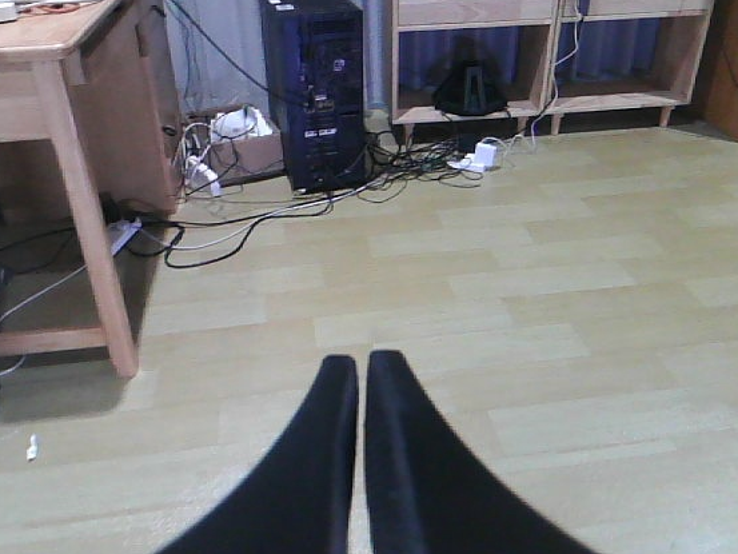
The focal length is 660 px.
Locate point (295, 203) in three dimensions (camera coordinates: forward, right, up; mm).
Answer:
(2126, -238, 238)

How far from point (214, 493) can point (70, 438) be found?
0.346m

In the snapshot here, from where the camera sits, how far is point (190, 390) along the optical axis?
143.1cm

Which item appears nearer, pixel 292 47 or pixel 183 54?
pixel 292 47

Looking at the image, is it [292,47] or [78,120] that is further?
[292,47]

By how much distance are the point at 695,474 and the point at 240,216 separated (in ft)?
4.620

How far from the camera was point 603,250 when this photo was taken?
6.082ft

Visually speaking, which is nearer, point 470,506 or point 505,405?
point 470,506

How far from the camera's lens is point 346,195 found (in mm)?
2163

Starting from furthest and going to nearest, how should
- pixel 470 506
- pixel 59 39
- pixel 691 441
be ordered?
pixel 691 441 → pixel 59 39 → pixel 470 506

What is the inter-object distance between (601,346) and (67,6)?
135.9 centimetres

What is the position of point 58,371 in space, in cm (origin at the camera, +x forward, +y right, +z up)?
(149.6, -69.7, -21.1)

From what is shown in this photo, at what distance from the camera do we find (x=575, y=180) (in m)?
2.233

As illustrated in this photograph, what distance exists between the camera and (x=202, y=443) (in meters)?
1.309

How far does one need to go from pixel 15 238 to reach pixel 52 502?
1027 millimetres

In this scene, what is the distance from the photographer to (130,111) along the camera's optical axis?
1.880m

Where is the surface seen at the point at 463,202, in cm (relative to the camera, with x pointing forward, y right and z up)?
(211.3, 30.6, 24.1)

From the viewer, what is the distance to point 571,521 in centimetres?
114.3

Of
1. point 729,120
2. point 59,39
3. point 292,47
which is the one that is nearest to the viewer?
point 59,39

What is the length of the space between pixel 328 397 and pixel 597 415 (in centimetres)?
134.1

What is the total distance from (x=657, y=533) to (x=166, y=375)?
100.5 cm

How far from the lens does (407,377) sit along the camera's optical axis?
104 mm

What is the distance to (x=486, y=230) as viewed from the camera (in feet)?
6.434
